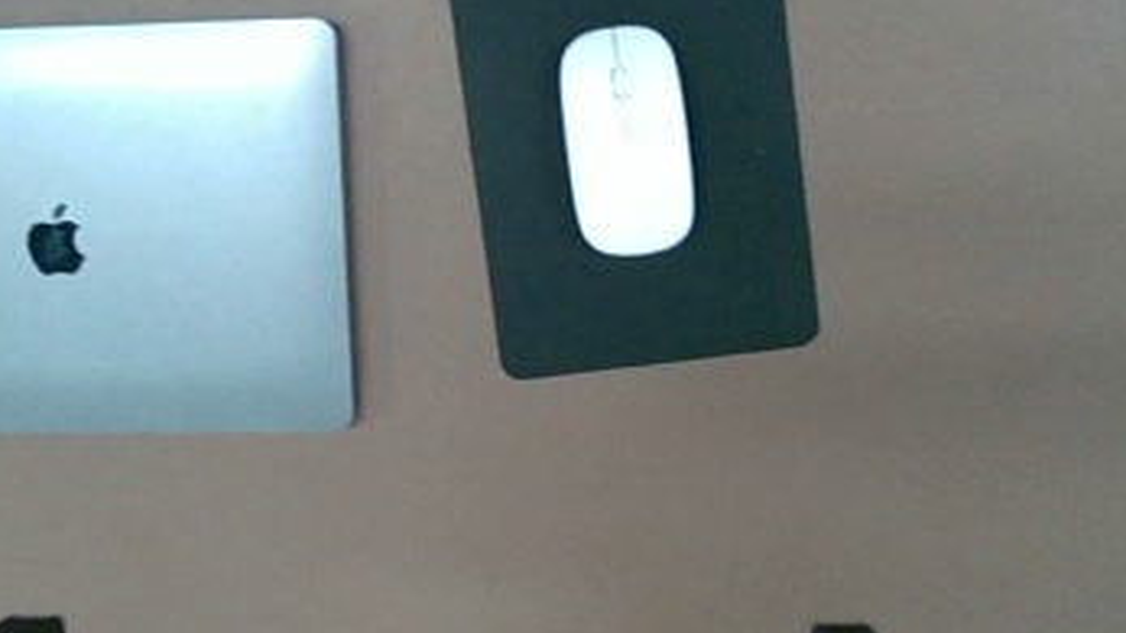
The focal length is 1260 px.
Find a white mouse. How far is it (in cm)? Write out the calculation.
Location: (618, 76)
Endpoints: (614, 28), (640, 254)
Span in the image = √((640 - 614)² + (254 - 28)²) = 227 px
Actual span ≈ 11.2 cm
Depth = focal length · actual span / span in the image = 1260 · 11.2 / 227 = 62.2 cm
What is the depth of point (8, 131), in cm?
64.1
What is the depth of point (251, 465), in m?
0.67
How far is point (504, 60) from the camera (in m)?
0.63
